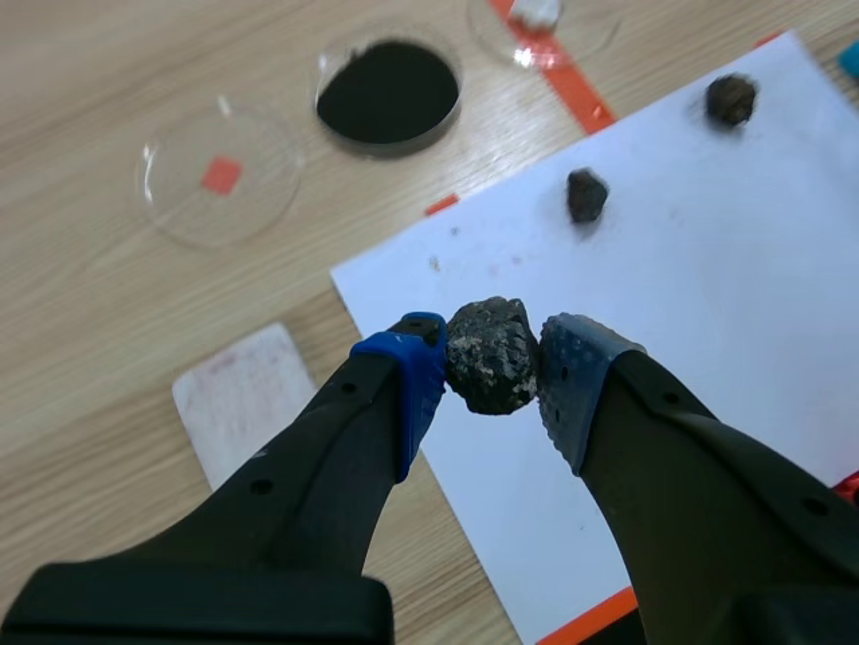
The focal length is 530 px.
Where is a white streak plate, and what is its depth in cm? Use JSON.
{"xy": [250, 395], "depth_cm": 24.6}
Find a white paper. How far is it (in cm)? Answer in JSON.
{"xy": [698, 284], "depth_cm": 26.4}
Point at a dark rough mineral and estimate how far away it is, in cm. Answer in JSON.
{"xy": [491, 352], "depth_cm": 12.8}
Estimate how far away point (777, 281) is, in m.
0.263
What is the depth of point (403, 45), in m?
0.309
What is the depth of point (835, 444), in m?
0.241
